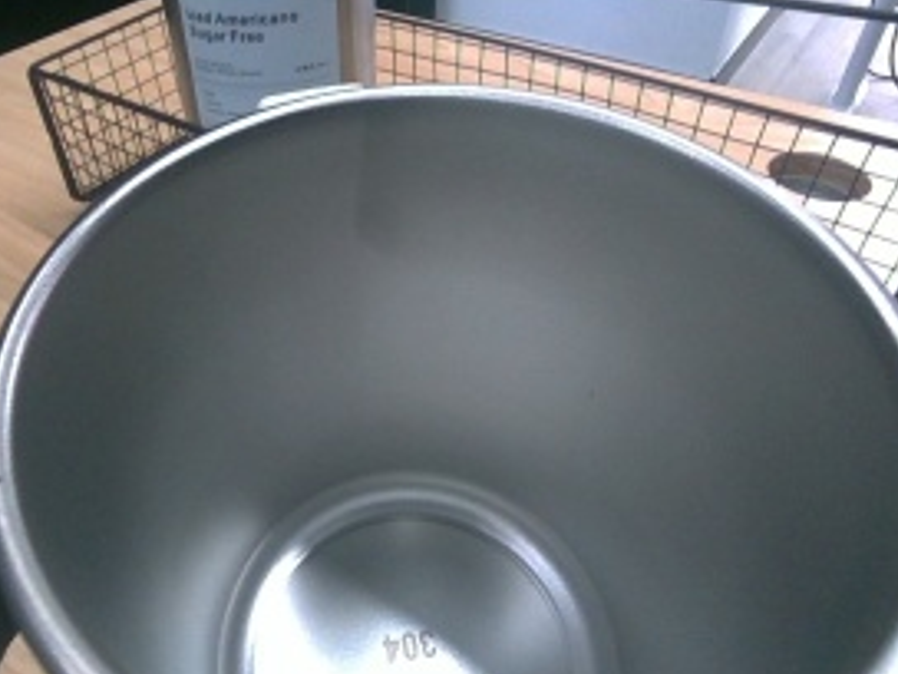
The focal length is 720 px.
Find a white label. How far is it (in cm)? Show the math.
Pixel: (255, 8)
Edges: (185, 45), (335, 22)
Size in pixels = sqrt((335 - 185)^2 + (45 - 22)^2) = 152 px
Physical size ≈ 5.9 cm
Depth = focal length * physical size / size in pixels = 720 * 5.9 / 152 = 27.9 cm
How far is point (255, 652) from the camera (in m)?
0.10
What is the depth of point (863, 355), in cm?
7.1
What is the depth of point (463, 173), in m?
0.10
